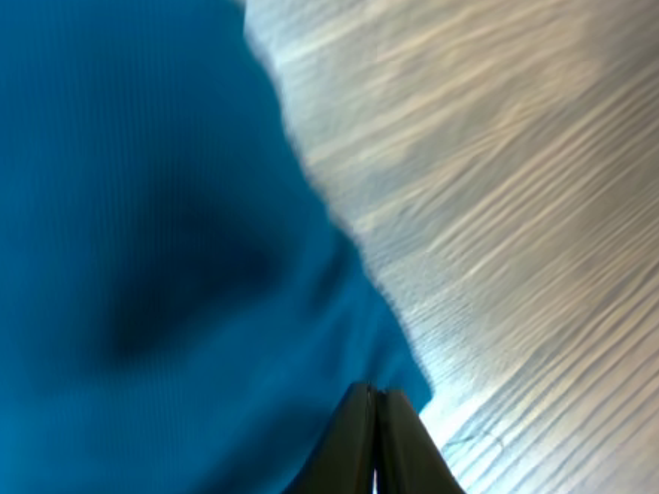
If the gripper moves 6.7 in in the direction it points, is it still short of the blue cloth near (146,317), or not?
Answer:
No.
In order to align with the blue cloth, should the arm translate left or right?
Answer:
left
